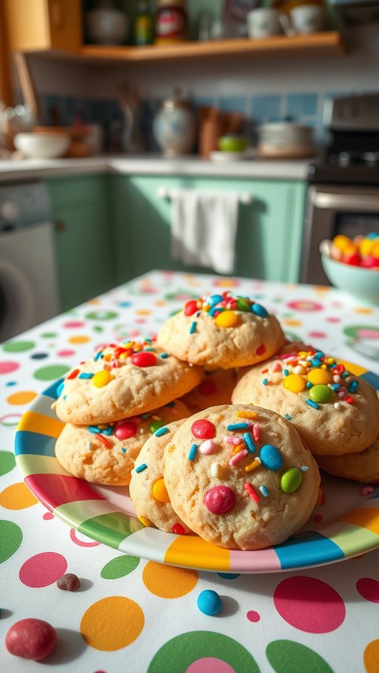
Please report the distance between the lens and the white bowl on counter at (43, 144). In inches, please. Around 116.5 in.
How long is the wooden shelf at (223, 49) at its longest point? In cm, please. Approximately 118.0 cm.
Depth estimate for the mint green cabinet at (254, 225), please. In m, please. It's 3.010 m away.
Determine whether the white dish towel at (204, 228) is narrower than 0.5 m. Yes.
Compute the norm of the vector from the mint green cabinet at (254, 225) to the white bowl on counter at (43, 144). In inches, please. Somewhere around 38.4 in.
